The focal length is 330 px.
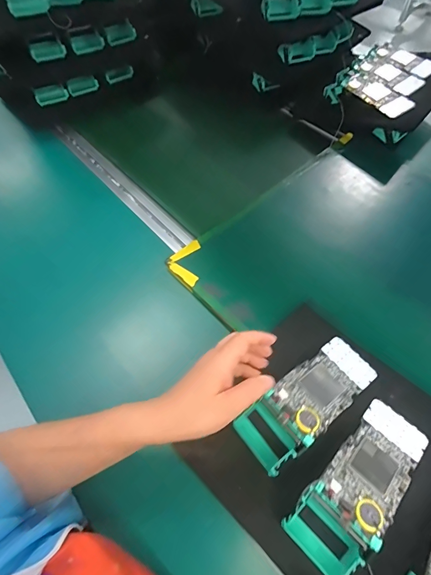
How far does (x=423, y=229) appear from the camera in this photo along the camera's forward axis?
64.9cm

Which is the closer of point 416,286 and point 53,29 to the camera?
point 416,286

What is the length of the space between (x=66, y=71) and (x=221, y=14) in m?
0.433

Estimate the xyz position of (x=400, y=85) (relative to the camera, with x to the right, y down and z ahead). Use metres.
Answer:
(0.390, -0.426, 0.699)

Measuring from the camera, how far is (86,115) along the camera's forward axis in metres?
0.841

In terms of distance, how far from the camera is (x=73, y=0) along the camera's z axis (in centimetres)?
68.1

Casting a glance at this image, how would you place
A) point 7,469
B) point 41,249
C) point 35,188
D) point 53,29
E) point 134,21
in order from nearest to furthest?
point 7,469 < point 53,29 < point 134,21 < point 35,188 < point 41,249

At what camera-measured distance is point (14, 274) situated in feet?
3.690

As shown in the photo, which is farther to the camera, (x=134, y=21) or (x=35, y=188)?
(x=35, y=188)

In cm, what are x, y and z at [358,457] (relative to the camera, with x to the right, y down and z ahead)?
(15.0, 17.8, 34.7)

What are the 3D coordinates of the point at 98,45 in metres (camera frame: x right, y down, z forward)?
(-0.271, -0.562, 0.769)

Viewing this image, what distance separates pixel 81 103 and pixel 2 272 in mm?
636

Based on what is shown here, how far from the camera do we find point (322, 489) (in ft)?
1.054

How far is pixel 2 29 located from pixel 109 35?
223mm

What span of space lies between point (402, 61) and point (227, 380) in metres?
0.841

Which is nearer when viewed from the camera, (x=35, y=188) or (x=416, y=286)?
(x=416, y=286)

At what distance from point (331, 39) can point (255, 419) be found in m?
0.886

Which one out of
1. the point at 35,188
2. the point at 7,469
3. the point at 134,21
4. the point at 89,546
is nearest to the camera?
the point at 89,546

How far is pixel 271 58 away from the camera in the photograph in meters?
0.798

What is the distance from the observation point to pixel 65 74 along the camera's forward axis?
0.767 m

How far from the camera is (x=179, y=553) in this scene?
14.10 inches

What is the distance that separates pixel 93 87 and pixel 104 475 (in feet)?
2.779

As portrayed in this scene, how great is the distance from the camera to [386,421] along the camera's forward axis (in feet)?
1.229
